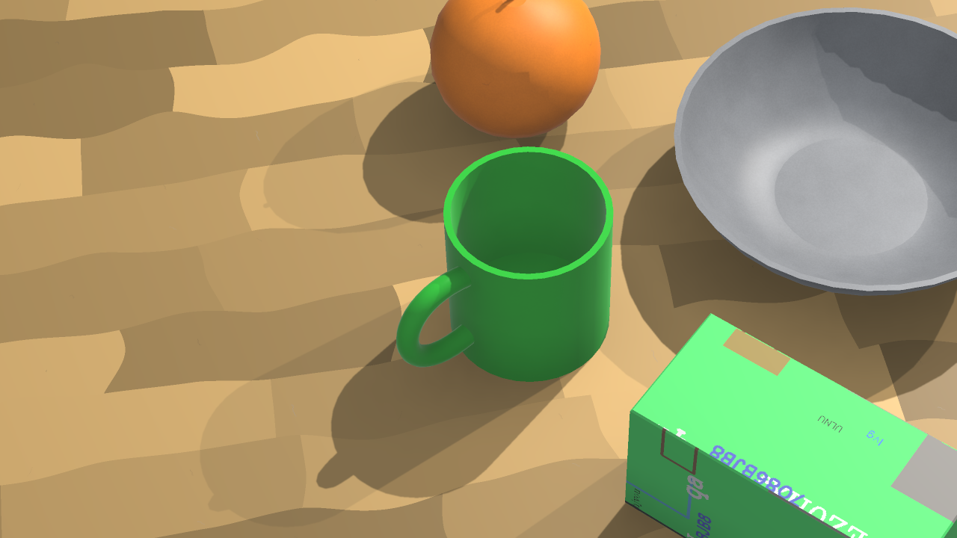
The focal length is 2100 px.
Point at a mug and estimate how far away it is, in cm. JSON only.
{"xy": [520, 235], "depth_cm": 96.5}
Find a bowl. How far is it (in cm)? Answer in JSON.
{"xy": [830, 149], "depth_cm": 100.8}
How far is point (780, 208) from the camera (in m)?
0.987
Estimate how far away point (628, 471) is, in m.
0.877
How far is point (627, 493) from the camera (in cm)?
89.0
